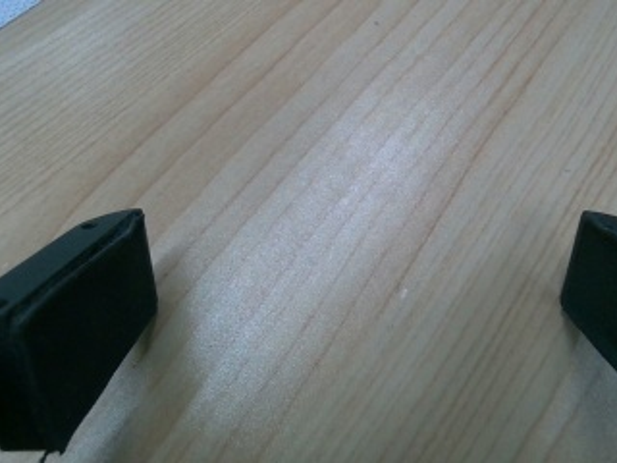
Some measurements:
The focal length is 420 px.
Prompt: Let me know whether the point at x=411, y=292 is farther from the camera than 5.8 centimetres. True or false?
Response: True

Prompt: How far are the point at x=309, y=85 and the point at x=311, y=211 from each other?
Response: Roughly 4.0 centimetres

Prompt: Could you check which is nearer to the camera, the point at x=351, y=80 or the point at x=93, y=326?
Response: The point at x=93, y=326

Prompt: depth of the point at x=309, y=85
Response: Roughly 12.2 centimetres

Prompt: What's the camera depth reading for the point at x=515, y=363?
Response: Roughly 9.1 centimetres

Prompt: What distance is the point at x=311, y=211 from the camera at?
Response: Roughly 10.7 centimetres

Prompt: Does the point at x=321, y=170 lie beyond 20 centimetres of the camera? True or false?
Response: False

